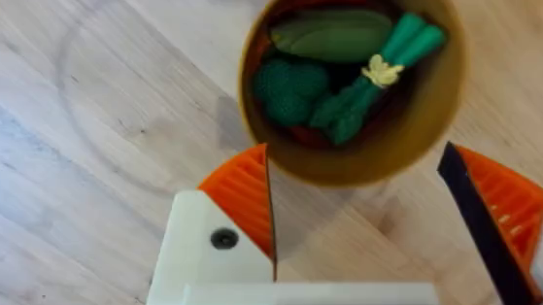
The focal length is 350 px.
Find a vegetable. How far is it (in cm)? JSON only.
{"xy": [370, 72], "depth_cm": 25.5}
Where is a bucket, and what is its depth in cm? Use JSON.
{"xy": [352, 82], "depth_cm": 27.5}
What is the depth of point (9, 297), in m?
0.345
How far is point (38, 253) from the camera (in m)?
0.334
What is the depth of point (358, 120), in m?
0.276
